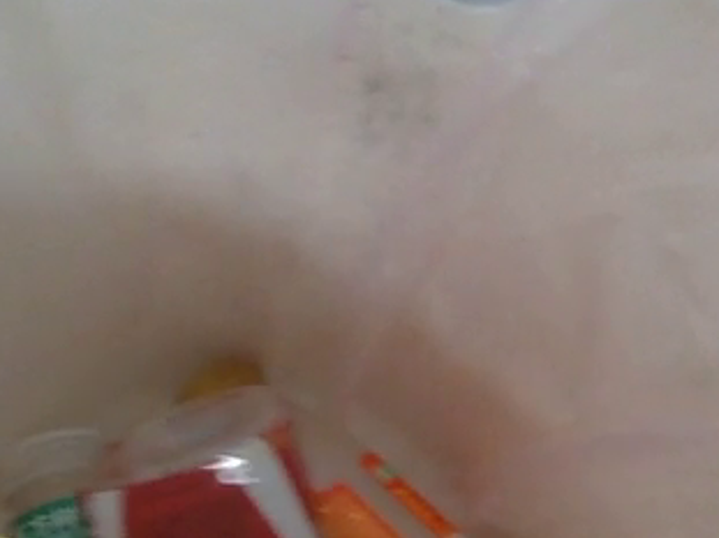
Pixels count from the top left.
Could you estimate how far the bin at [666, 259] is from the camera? 23.2 cm
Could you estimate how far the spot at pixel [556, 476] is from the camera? 30.7 cm
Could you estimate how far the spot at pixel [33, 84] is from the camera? 22.8 cm
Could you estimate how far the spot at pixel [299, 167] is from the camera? 28.5 cm
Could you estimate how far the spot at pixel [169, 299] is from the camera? 34.2 cm
